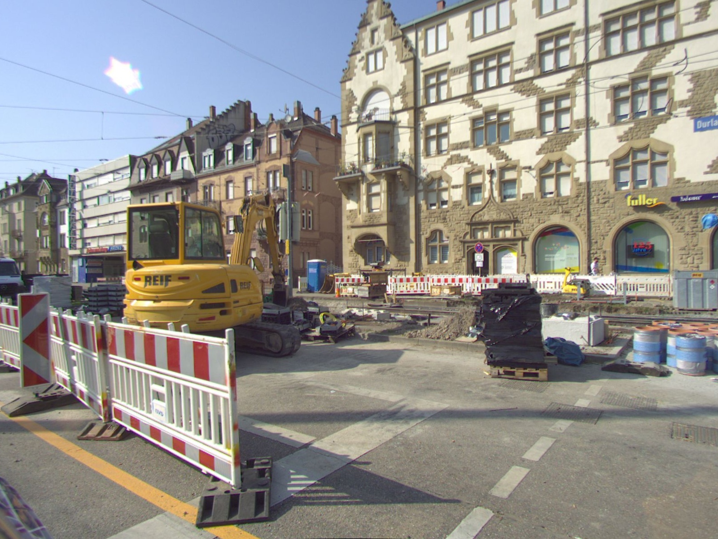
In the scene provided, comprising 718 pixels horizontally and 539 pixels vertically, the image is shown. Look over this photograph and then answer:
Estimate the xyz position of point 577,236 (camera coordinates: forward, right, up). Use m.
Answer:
(25.56, 12.43, 1.86)

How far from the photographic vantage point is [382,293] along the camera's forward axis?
20.6 m

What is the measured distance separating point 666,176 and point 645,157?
141 cm

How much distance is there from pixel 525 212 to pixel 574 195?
2.82 metres

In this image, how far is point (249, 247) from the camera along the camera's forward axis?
9068 millimetres

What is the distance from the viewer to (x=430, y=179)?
102ft

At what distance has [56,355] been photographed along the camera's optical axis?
8601 millimetres

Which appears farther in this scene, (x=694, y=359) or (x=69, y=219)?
(x=69, y=219)

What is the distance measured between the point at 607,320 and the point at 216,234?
23.2ft

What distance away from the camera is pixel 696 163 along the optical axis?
2230 centimetres

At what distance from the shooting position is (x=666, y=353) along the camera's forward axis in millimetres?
6635

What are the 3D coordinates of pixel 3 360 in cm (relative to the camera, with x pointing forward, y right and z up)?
(727, -580, -144)

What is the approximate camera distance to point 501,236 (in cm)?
2828

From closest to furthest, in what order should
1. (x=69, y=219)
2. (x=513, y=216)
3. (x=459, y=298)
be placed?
(x=459, y=298) < (x=513, y=216) < (x=69, y=219)

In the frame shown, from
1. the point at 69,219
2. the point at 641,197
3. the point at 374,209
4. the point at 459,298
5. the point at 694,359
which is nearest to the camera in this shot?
the point at 694,359

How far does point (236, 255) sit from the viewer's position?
8.67 metres

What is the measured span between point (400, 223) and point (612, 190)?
13.3 metres

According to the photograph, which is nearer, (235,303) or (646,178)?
(235,303)

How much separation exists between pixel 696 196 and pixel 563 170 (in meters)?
6.52

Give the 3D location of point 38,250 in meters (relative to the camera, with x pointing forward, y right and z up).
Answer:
(77.26, -55.68, 3.15)

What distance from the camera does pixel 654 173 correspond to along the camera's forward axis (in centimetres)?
2354

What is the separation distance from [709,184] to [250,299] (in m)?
24.3

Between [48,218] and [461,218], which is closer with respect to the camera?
[461,218]
